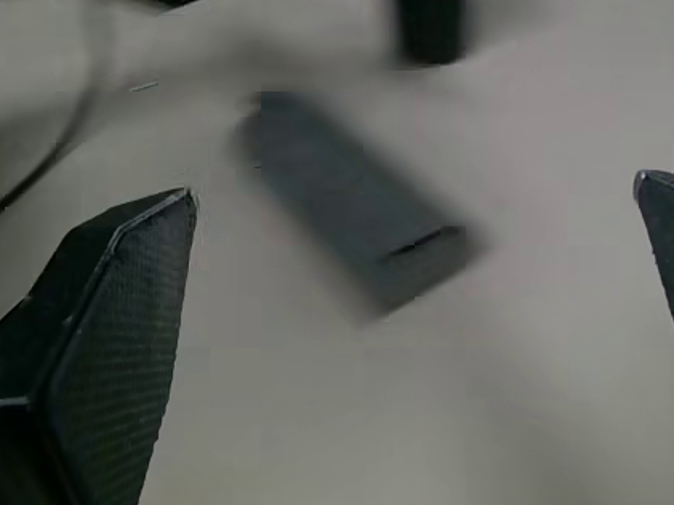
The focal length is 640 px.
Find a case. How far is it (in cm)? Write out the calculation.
Location: (356, 196)
Edge pixels: (307, 229), (383, 160)
Apparent span = √((383 - 307)² + (229 - 160)²) = 103 px
Physical span ≈ 5.6 cm
Depth = focal length × physical span / apparent span = 640 × 5.6 / 103 = 34.8 cm
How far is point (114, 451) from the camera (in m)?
0.066
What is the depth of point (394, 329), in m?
0.280
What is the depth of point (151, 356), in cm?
7.8
